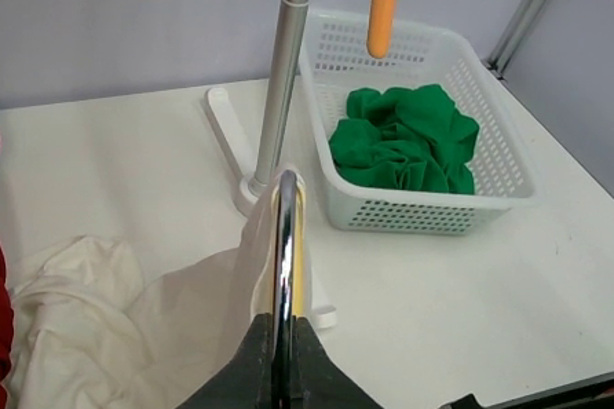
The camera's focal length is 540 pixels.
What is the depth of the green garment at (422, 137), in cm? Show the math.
Physical span ≈ 17.2 cm
Edges: (335, 132), (475, 140)
Apparent span = √((475 − 335)² + (140 − 132)²) = 140 px
Distance from the camera = focal length × physical span ÷ apparent span = 540 × 17.2 ÷ 140 = 66.3 cm
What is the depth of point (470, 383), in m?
0.554
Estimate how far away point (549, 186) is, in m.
0.785
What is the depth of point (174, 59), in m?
0.700
